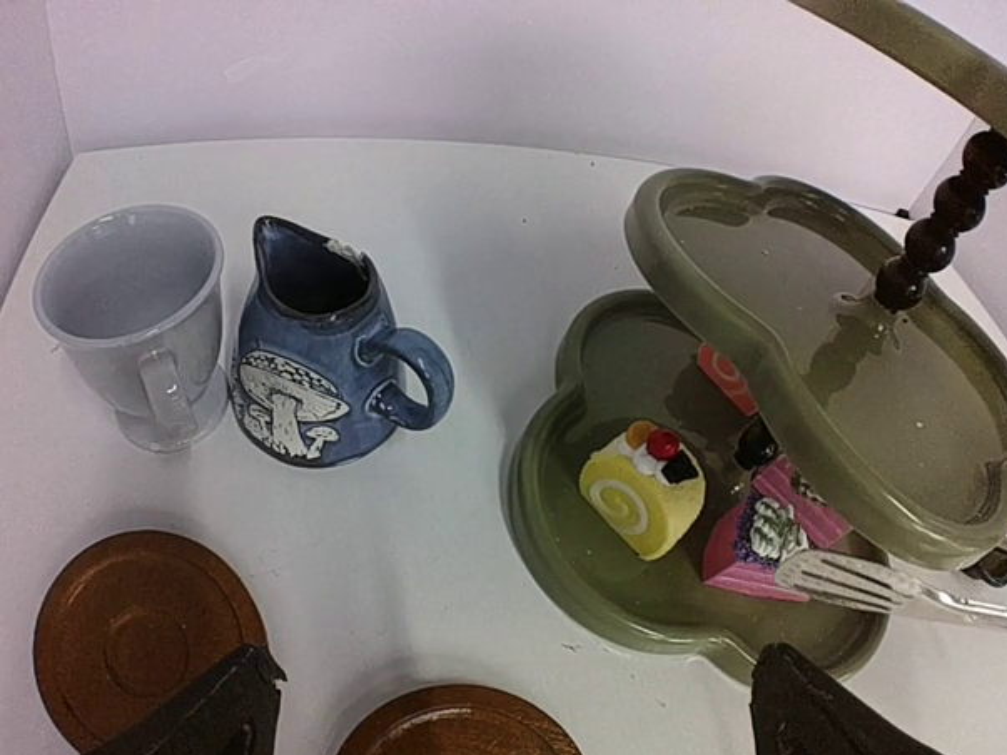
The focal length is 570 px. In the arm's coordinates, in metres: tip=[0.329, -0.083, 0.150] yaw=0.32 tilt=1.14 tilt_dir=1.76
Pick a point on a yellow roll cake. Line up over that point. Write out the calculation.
Yellow roll cake: at (643, 490)
Going straight down, the gripper lands at: (427, 737)
Offset right in the image ≈ 0.086 m
Offset up in the image ≈ 0.107 m
Image right, in the arm's axes = (cos(yaw), sin(yaw)) = (cos(0.32), sin(0.32)) = (0.949, 0.315)
Image up, in the arm's axes = (-sin(yaw), cos(yaw)) = (-0.315, 0.949)
Move = offset right · image right + offset up · image up = 0.086 · (0.949, 0.315) + 0.107 · (-0.315, 0.949) = (0.048, 0.129) m
Target = tip + move = (0.329, -0.083) + (0.048, 0.129) = (0.377, 0.046) m
Distance to move = √(0.048² + 0.129²) = 0.138 m
Already lined up (within 0.02 m)? 0.138 ≥ 0.02, so no
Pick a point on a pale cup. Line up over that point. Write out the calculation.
Pale cup: at (134, 318)
Going straight down, the gripper lands at: (427, 737)
Offset right in the image ≈ -0.169 m
Offset up in the image ≈ 0.160 m
Image right, in the arm's axes = (cos(yaw), sin(yaw)) = (cos(0.32), sin(0.32)) = (0.949, 0.315)
Image up, in the arm's axes = (-sin(yaw), cos(yaw)) = (-0.315, 0.949)
Move = offset right · image right + offset up · image up = -0.169 · (0.949, 0.315) + 0.160 · (-0.315, 0.949) = (-0.211, 0.099) m
Target = tip + move = (0.329, -0.083) + (-0.211, 0.099) = (0.118, 0.016) m
Distance to move = √((-0.211)² + 0.099²) = 0.233 m
Already lined up (within 0.02 m)? 0.233 ≥ 0.02, so no
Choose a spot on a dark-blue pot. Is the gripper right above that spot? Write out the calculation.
Dark-blue pot: at (318, 359)
Going straight down, the gripper lands at: (427, 737)
Offset right in the image ≈ -0.064 m
Offset up in the image ≈ 0.135 m
Image right, in the arm's axes = (cos(yaw), sin(yaw)) = (cos(0.32), sin(0.32)) = (0.949, 0.315)
Image up, in the arm's axes = (-sin(yaw), cos(yaw)) = (-0.315, 0.949)
Move = offset right · image right + offset up · image up = -0.064 · (0.949, 0.315) + 0.135 · (-0.315, 0.949) = (-0.103, 0.108) m
Target = tip + move = (0.329, -0.083) + (-0.103, 0.108) = (0.226, 0.025) m
Distance to move = √((-0.103)² + 0.108²) = 0.149 m
Lined up (within 0.02 m)? 0.149 ≥ 0.02, so no
